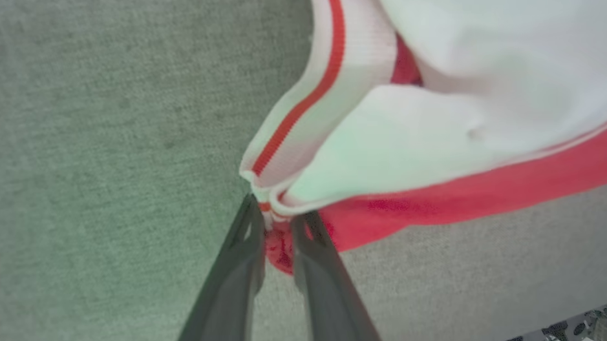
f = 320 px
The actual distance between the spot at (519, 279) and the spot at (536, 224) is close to 3.1 centimetres.
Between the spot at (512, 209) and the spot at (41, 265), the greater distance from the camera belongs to the spot at (512, 209).
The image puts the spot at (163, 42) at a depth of 8.6 centimetres.
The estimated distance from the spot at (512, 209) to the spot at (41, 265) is 18.0 centimetres.
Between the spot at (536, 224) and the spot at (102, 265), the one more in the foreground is the spot at (102, 265).
